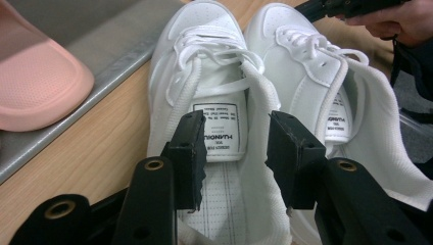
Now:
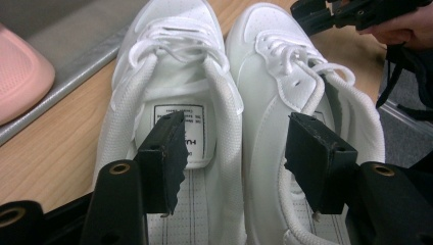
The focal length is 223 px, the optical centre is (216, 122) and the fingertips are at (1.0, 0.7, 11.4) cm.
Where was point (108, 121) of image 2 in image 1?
[165, 117]
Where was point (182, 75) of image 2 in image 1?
[216, 76]
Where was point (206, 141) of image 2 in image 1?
[241, 136]
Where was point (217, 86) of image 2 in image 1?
[259, 84]
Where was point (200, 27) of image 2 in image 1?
[229, 34]
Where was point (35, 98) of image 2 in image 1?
[78, 101]
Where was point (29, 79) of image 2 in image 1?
[74, 83]
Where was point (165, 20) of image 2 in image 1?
[197, 29]
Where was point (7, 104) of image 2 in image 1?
[55, 107]
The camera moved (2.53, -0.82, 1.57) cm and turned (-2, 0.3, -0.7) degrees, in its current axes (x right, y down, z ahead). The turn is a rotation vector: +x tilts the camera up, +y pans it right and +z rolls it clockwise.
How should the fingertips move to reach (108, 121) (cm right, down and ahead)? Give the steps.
In image 1: (165, 117)
Lens distortion: small
Without the rotation = (165, 117) rotated by (2, -0.3, 0.7) degrees = (164, 109)
Shift in x = 164 - 108 = 56 px
Pixels from centre = 164 - 216 = -52 px
Depth = (focal length × move right - pixels from centre × move ahead) / shift = (223 × 2.53 - (-52) × 1.57) / 56 = (564.19 - (-81.64)) / 56 = 645.83 / 56 = 11.5 cm
Right of the camera = (x - centre x) × depth / focal length = (108 - 216) × 11.5 / 223 = -5.6 cm
Down from the camera = (y - centre y) × depth / focal length = (121 - 122) × 11.5 / 223 = -0.1 cm
From the fingertips = (right, down, depth) - fingertips = (-5.6, -0.1, 11.5) - (1.0, 0.7, 11.4) = (-6.6, -0.8, 0.1) cm
Between the fingers? no
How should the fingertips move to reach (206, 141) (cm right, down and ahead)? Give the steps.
In image 1: (241, 136)
Lens distortion: small
Without the rotation = (241, 136) rotated by (2, -0.3, 0.7) degrees = (240, 128)
Shift in x = 240 - 206 = 34 px
Pixels from centre = 240 - 216 = 24 px
Depth = (focal length × move right - pixels from centre × move ahead) / shift = (223 × 2.53 - 24 × 1.57) / 34 = (564.19 - 37.68) / 34 = 526.51 / 34 = 15.5 cm
Right of the camera = (x - centre x) × depth / focal length = (206 - 216) × 15.5 / 223 = -0.7 cm
Down from the camera = (y - centre y) × depth / focal length = (141 - 122) × 15.5 / 223 = 1.3 cm
From the fingertips = (right, down, depth) - fingertips = (-0.7, 1.3, 15.5) - (1.0, 0.7, 11.4) = (-1.7, 0.6, 4.1) cm
Between the fingers? no
